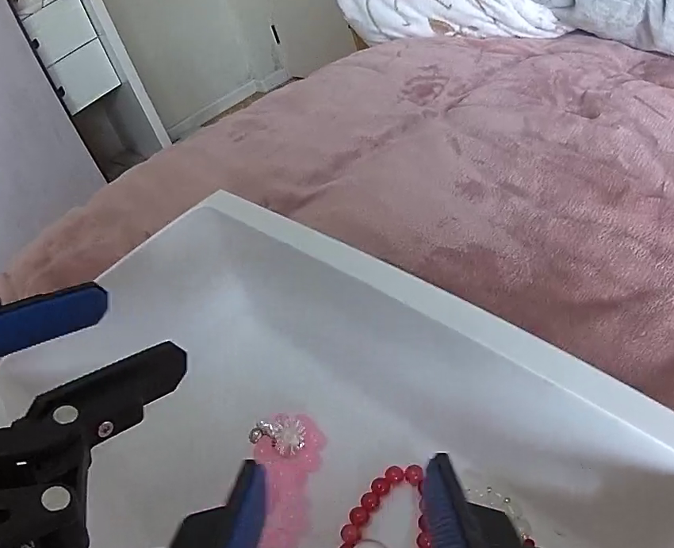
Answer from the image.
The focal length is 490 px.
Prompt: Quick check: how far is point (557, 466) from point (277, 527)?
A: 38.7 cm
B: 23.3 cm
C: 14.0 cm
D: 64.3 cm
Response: C

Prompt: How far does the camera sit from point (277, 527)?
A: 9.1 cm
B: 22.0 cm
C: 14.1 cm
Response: B

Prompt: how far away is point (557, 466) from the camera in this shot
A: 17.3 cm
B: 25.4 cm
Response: A

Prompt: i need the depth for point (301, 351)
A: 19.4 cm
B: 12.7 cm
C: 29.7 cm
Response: C

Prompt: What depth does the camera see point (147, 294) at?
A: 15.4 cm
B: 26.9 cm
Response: B

